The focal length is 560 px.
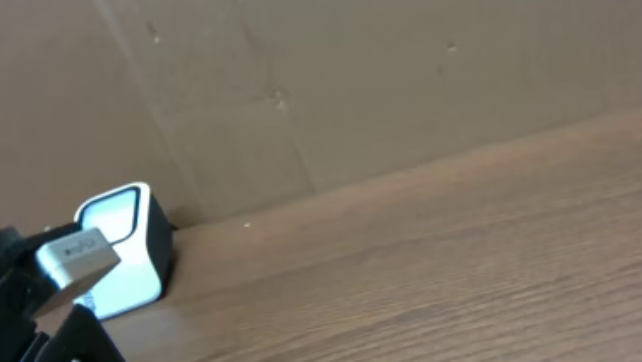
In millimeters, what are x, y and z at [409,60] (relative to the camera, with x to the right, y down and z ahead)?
(94, -126, 586)

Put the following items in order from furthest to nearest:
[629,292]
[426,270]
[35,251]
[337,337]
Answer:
[426,270] > [337,337] > [629,292] > [35,251]

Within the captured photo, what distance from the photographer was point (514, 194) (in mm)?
497

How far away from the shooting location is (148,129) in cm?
66.9

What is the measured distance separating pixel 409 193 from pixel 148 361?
29.4 centimetres

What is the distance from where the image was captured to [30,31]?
63.4cm

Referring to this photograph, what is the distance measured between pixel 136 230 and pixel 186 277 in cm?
7.1

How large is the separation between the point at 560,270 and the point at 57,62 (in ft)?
1.865

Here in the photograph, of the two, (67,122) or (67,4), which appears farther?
(67,122)

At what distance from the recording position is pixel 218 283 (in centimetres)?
54.9

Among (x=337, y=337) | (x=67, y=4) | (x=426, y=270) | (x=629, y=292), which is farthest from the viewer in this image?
(x=67, y=4)

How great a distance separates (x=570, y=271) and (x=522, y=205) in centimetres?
11.0

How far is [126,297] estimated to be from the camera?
0.559 m

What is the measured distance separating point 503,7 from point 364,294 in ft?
1.047

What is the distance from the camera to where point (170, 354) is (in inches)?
18.46

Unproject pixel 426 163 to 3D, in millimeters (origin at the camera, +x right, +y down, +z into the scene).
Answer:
(121, -19, 630)

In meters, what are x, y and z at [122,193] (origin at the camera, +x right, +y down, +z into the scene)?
(-0.214, 0.014, 0.621)

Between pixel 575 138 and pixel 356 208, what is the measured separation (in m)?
0.237

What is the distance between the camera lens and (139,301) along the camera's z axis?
1.841 feet

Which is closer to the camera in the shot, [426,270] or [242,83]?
[426,270]

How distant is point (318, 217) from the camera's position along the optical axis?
60.5cm

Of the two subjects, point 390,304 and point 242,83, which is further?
point 242,83

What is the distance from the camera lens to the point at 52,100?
67.0 centimetres
